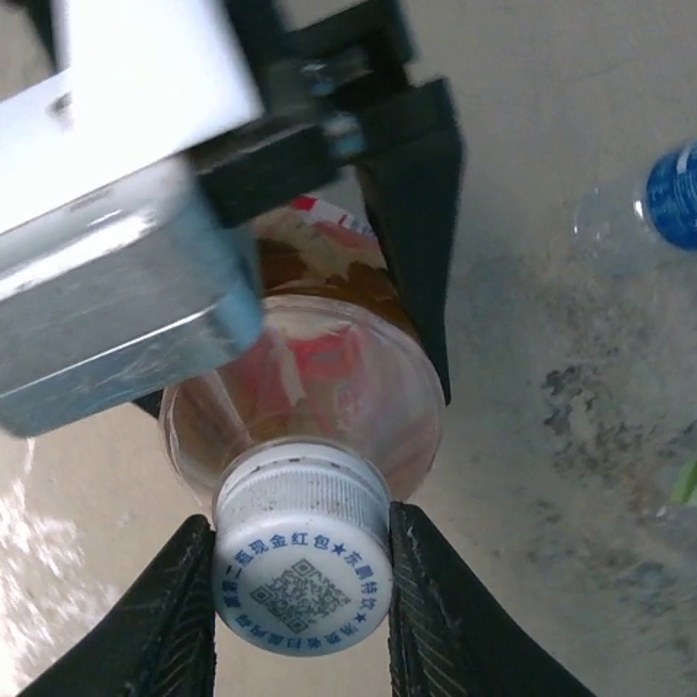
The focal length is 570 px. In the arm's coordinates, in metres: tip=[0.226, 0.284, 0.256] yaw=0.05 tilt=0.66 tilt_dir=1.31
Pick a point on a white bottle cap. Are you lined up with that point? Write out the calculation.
White bottle cap: pixel (304, 575)
Where the gripper would land if lowered straight down: (305, 539)
Offset right in the image ≈ -0.002 m
Offset up in the image ≈ -0.004 m
Image right, in the arm's axes = (cos(yaw), sin(yaw)) = (cos(0.05), sin(0.05)) = (0.999, 0.050)
Image up, in the arm's axes = (-sin(yaw), cos(yaw)) = (-0.050, 0.999)
Move = offset right * image right + offset up * image up = -0.002 * (0.999, 0.050) + (-0.004) * (-0.050, 0.999) = (-0.002, -0.004) m
Goal = tip + move = (0.226, 0.284) + (-0.002, -0.004) = (0.224, 0.280) m
Length of the move = sqrt((-0.002)^2 + (-0.004)^2) = 0.004 m
Lined up (within 0.02 m)? 0.004 < 0.02, so yes
